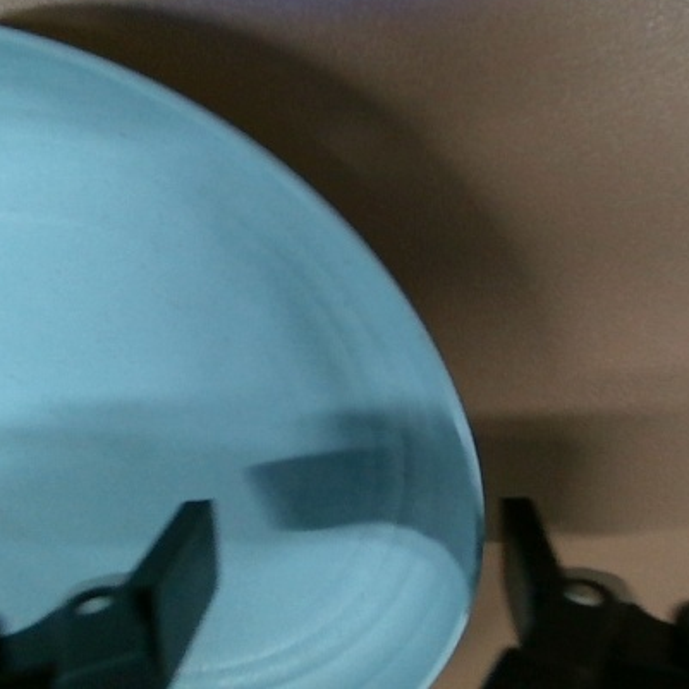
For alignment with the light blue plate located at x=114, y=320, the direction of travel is left.
